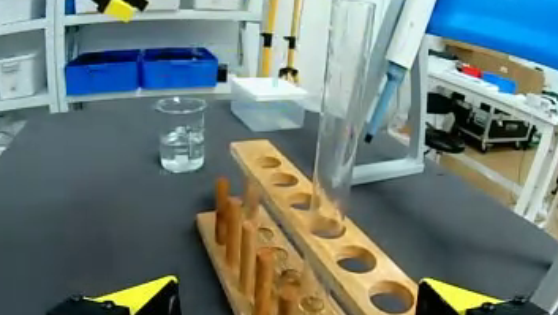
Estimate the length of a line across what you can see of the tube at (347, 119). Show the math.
Physical size ≈ 2.1 cm
Edges: (321, 116), (363, 121)
Size in the image = √((363 - 321)² + (121 - 116)²) = 42 px
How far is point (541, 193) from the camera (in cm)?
147.3
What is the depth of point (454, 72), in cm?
196.8
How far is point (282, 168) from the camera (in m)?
0.254
